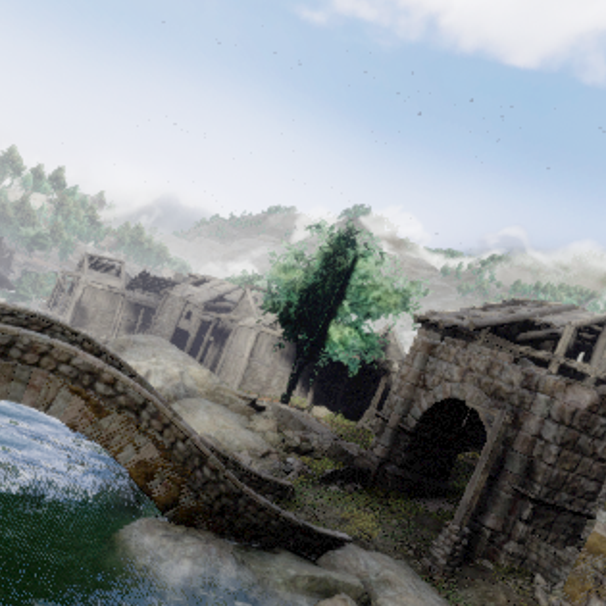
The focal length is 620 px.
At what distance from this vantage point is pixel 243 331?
50.2m

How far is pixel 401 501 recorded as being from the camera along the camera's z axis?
73.6ft

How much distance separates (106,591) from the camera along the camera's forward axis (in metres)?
13.1

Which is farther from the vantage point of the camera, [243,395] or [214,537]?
[243,395]

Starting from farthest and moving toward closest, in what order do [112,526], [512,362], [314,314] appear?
[314,314]
[512,362]
[112,526]

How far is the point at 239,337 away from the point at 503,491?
33.2 metres

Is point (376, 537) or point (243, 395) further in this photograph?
point (243, 395)

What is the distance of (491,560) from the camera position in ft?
60.4

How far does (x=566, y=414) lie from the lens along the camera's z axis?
19140 millimetres

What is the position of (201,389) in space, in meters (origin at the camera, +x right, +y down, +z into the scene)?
(-6.11, 5.19, 35.29)

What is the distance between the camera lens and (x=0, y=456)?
61.5 feet

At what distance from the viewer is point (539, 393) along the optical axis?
1989cm

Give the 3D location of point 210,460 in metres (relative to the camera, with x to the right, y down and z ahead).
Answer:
(-2.46, 4.15, 15.60)

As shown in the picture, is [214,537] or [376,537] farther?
[376,537]

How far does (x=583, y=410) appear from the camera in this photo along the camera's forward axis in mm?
19256

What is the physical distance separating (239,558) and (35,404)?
632 cm

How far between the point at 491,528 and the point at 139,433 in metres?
11.3

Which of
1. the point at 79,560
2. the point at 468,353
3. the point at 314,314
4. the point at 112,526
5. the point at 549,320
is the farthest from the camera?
the point at 314,314

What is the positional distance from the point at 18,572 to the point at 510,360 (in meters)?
16.3

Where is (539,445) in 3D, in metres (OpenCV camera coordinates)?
(6.91, 4.37, 19.46)

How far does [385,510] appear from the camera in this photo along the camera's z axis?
851 inches

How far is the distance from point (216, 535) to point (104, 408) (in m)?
4.67

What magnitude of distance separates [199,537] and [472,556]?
8.76 meters
